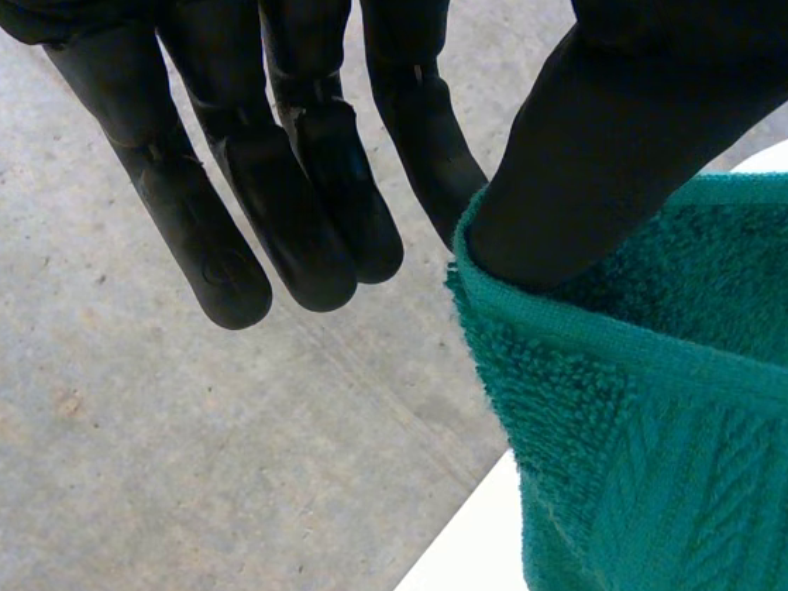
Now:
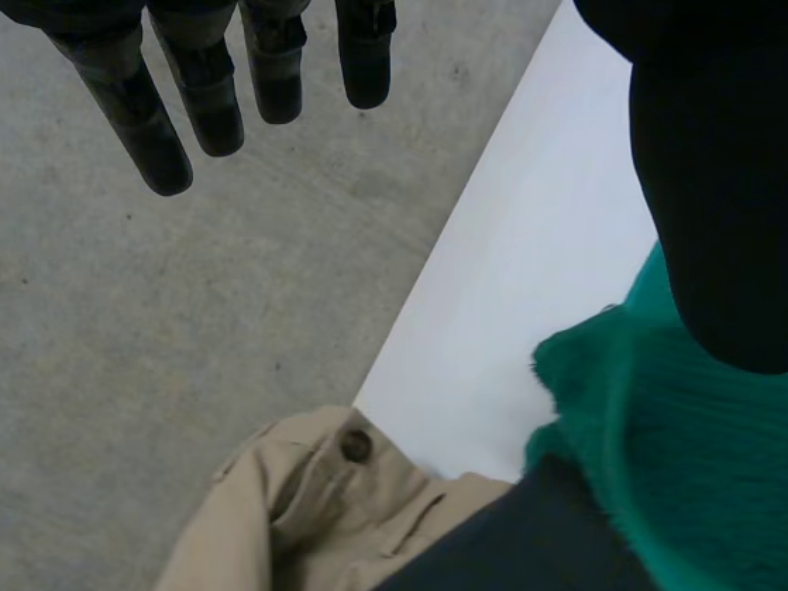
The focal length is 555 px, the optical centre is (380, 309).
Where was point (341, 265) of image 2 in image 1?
[389, 481]
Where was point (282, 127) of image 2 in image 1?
[369, 340]
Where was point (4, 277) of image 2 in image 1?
[80, 417]
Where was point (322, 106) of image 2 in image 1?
[409, 328]
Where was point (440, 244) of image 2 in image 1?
[488, 485]
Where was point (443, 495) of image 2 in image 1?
out of view
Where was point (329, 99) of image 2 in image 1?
[416, 324]
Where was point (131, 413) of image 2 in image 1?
[146, 583]
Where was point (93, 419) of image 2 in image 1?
[108, 579]
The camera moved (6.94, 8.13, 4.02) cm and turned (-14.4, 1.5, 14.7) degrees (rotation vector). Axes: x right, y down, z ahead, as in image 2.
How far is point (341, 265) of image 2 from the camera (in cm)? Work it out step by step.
Same point in image 1: (389, 481)
Lens distortion: small
With the camera's turn undone = (389, 481) rotated by (14.4, -1.5, -14.7) degrees = (399, 332)
Parallax in y = 332 - 265 = 67 px
Pixels from centre = 332 - 309 = 23 px
Depth = (focal length · move down - pixels from centre · move ahead) / parallax = (555 · 8.13 - 23 · 4.02) / 67 = (4512.15 - 92.46) / 67 = 4419.69 / 67 = 66.0 cm
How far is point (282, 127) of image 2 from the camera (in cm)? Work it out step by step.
Same point in image 1: (369, 340)
Lens distortion: small
With the camera's turn undone = (369, 340) rotated by (14.4, -1.5, -14.7) degrees = (345, 204)
Parallax in y = 204 - 127 = 77 px
Pixels from centre = 204 - 309 = -105 px
Depth = (focal length · move down - pixels from centre · move ahead) / parallax = (555 · 8.13 - (-105) · 4.02) / 77 = (4512.15 - (-422.1)) / 77 = 4934.25 / 77 = 64.1 cm
